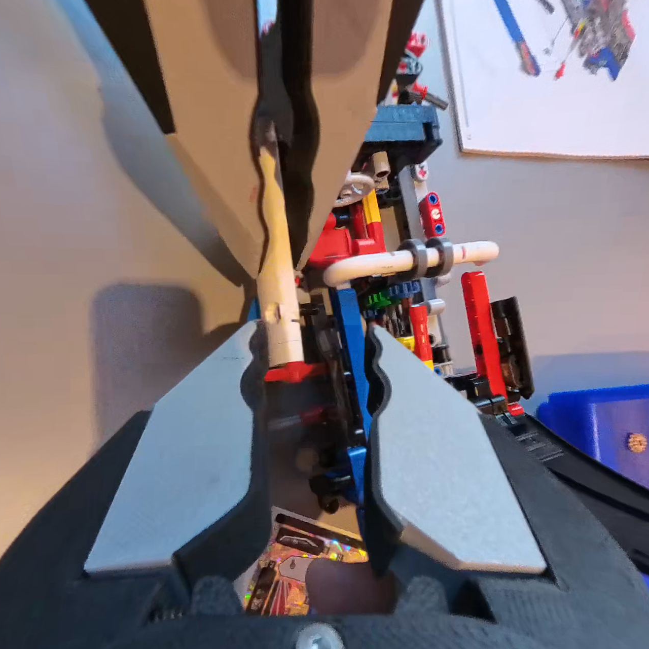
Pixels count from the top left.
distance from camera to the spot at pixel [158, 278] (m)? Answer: 0.193 meters
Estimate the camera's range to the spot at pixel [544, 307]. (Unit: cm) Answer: 26.5 centimeters
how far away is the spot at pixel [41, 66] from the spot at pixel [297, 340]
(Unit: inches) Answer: 6.7 inches
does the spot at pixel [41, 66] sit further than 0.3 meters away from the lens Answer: Nope
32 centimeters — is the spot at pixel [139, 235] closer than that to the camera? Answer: Yep
